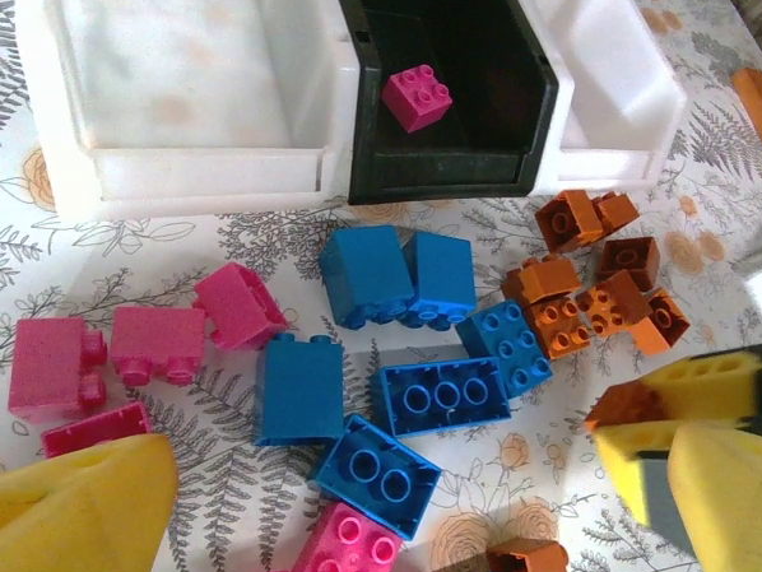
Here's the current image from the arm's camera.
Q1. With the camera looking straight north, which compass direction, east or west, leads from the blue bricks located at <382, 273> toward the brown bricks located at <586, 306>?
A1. east

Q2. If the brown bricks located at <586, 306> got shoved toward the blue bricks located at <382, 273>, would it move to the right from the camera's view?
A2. no

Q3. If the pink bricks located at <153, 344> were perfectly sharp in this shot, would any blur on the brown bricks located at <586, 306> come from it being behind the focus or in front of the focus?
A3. behind the focus

